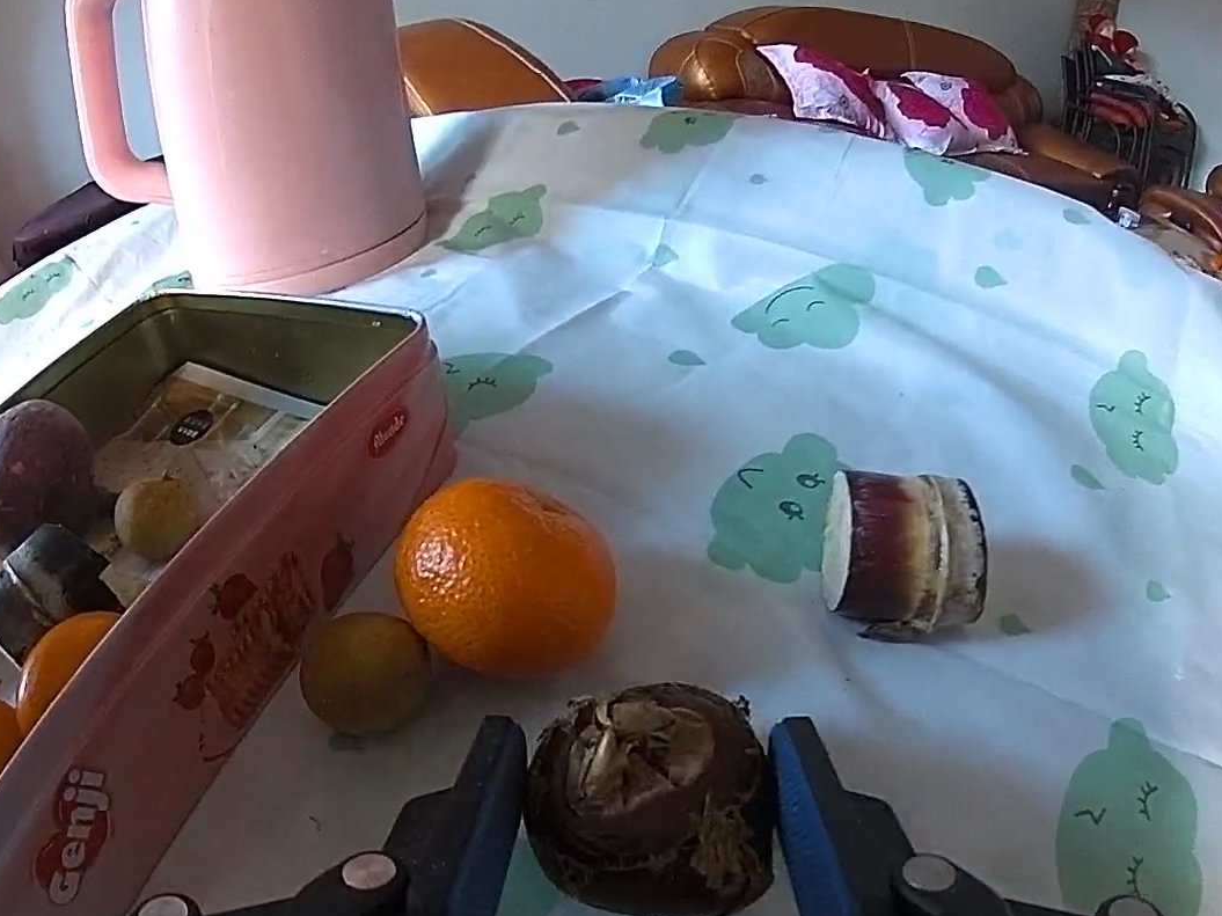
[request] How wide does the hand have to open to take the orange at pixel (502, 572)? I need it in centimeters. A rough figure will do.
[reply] 5 cm.
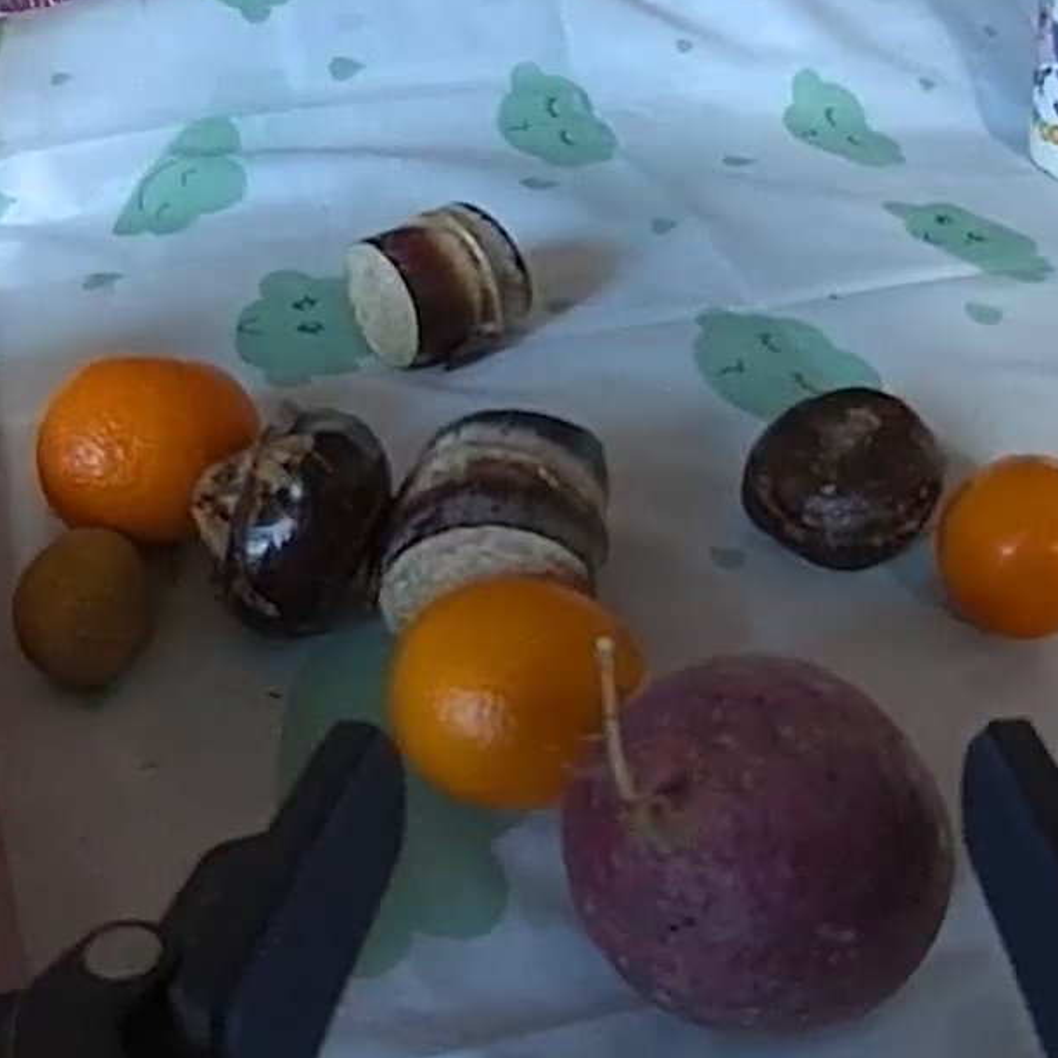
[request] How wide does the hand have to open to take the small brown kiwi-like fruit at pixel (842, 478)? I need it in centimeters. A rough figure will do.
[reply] 4 cm.
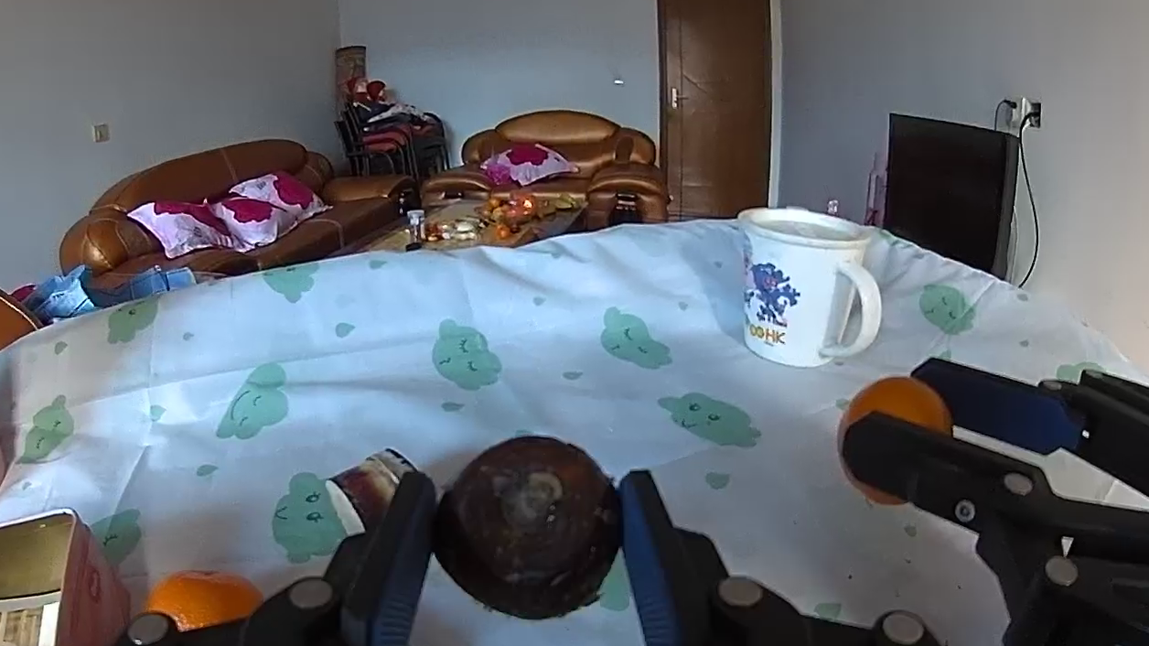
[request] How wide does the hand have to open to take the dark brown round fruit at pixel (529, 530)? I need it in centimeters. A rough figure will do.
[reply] 4 cm.
